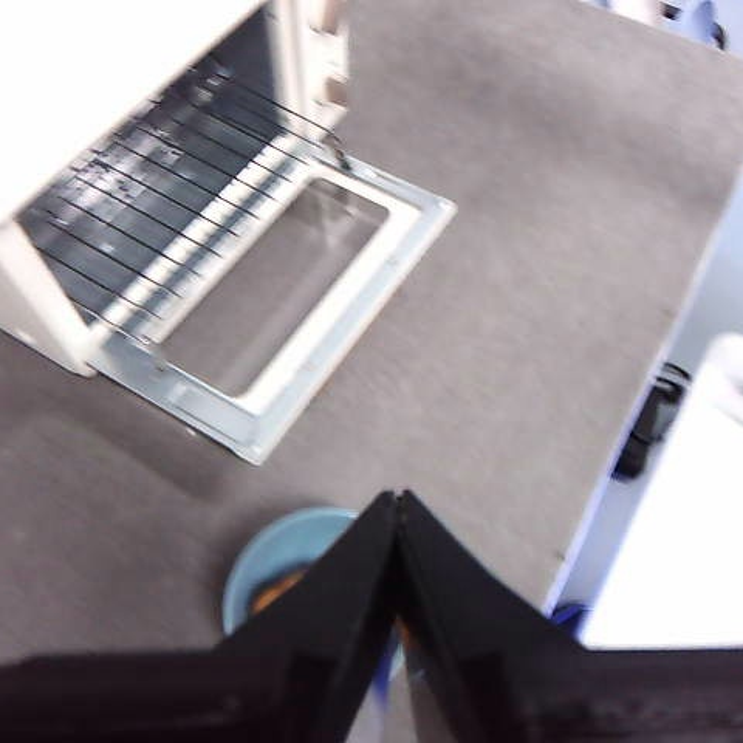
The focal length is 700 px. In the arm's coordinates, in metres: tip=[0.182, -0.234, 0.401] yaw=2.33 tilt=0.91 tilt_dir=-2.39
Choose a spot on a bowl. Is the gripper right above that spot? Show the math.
Bowl: pixel (284, 567)
Spot straight below the gripper: (399, 737)
Error right in the picture ≈ -0.078 m
Error up in the picture ≈ 0.102 m
Picture right, in the arm's axes = (cos(yaw), sin(yaw)) = (cos(2.33), sin(2.33)) = (-0.688, 0.725)
Picture up, in the arm's axes = (-sin(yaw), cos(yaw)) = (-0.725, -0.688)
Move = error right · picture right + error up · picture up = -0.078 · (-0.688, 0.725) + 0.102 · (-0.725, -0.688) = (-0.020, -0.127) m
Target = tip + move = (0.182, -0.234) + (-0.020, -0.127) = (0.162, -0.361) m
Distance to move = √((-0.020)² + (-0.127)²) = 0.129 m
Lined up (within 0.02 m)? 0.129 ≥ 0.02, so no
